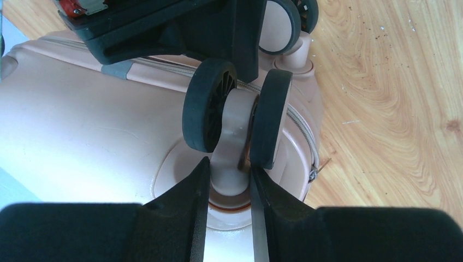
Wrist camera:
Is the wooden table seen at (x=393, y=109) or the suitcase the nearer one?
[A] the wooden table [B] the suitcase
B

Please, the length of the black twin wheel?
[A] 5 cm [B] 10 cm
A

